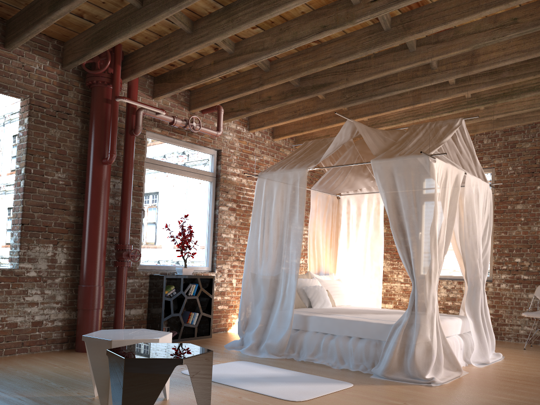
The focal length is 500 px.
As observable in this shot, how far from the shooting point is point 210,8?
4993mm

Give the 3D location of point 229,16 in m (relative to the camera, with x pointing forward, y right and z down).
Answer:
(4.88, -0.39, -1.76)

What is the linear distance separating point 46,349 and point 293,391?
9.78ft

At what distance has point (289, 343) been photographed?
5364 mm

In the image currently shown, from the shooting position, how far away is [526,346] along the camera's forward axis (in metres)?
6.40

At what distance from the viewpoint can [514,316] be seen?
23.3 feet

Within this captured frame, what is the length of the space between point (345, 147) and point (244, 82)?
4.97ft

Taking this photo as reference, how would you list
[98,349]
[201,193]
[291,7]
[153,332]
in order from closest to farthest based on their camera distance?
[98,349] → [153,332] → [291,7] → [201,193]

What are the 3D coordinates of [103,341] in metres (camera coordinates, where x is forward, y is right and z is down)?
(3.29, -1.09, 0.92)

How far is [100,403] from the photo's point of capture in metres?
3.24

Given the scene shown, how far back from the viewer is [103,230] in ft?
18.4

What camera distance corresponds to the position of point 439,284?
7946 millimetres

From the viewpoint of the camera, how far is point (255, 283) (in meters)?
5.83

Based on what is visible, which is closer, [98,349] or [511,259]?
[98,349]

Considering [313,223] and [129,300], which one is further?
[313,223]

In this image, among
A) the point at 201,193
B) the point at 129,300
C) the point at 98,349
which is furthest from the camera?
the point at 201,193

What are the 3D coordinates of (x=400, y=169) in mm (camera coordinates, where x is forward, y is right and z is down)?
(4804, 1272, -325)

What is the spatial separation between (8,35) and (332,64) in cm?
328

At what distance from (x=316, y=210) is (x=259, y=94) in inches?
70.1

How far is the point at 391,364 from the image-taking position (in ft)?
14.5

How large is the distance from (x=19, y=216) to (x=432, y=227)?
419 centimetres

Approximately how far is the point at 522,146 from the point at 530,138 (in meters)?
0.15

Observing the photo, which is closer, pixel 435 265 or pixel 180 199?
pixel 435 265
